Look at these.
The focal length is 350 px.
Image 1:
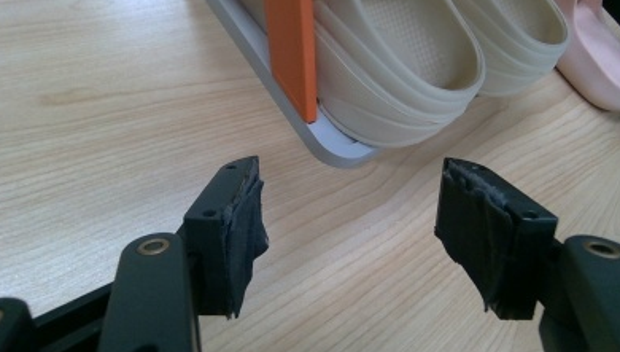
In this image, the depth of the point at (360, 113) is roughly 0.18 m.
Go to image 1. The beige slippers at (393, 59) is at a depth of 0.16 m.
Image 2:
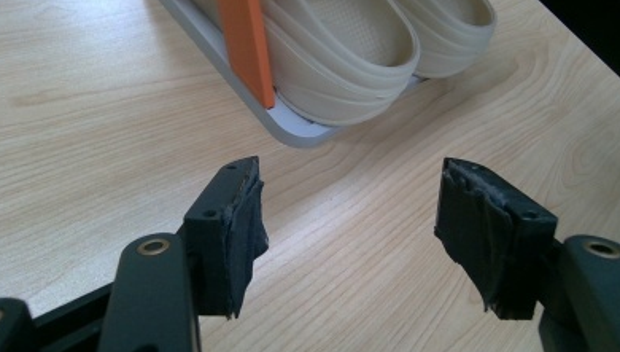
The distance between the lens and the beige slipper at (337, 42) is 0.18 m.
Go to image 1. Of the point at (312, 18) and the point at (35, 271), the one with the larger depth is the point at (312, 18).
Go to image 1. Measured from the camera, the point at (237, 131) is 0.19 m away.
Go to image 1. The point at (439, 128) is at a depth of 0.19 m.
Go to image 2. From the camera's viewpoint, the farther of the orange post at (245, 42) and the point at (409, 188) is the point at (409, 188).
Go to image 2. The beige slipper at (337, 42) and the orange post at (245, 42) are 0.05 m apart.
